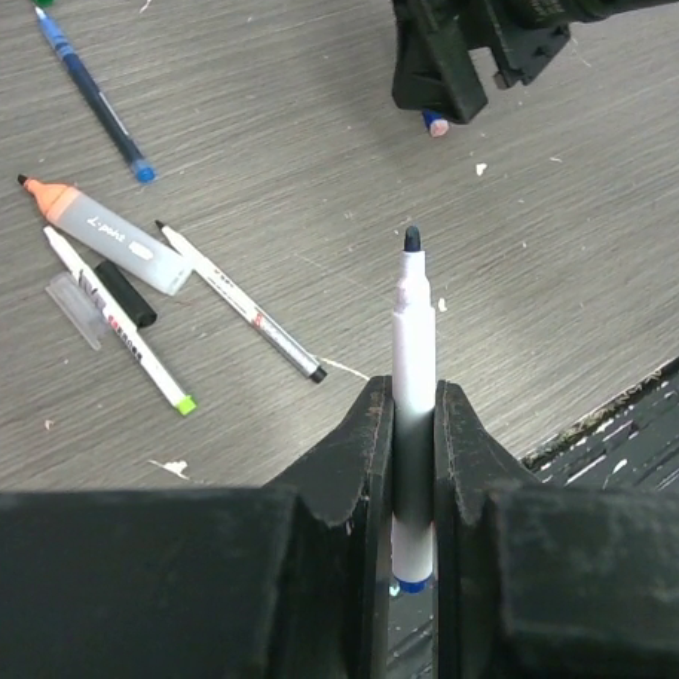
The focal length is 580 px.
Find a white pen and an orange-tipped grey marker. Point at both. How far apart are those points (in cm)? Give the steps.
White pen: at (412, 333), depth ~ 11.7 cm
Orange-tipped grey marker: at (69, 210), depth ~ 31.6 cm
Difference in the image plane ~ 20.1 cm
Depth difference = 31.6 - 11.7 = 19.9 cm
Distance = sqrt(difference in the image plane**2 + depth difference**2) = sqrt(20.1**2 + 19.9**2) = 28.3 cm
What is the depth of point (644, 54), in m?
0.49
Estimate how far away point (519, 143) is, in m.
0.43
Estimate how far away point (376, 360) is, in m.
0.37
